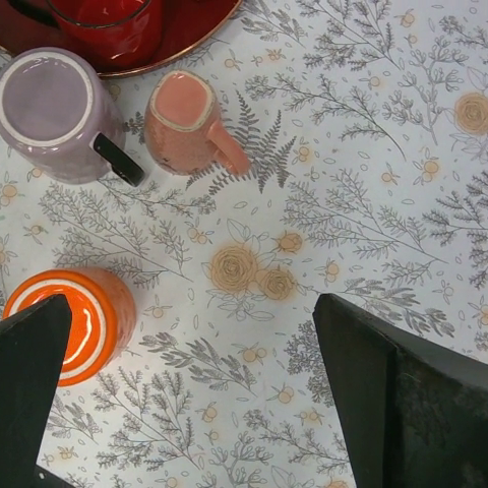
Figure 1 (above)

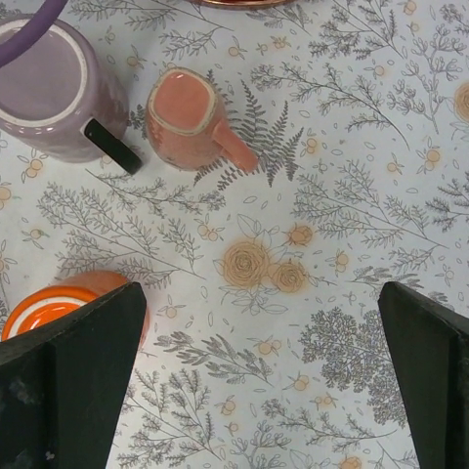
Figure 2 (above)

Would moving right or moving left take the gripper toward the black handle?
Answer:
Left
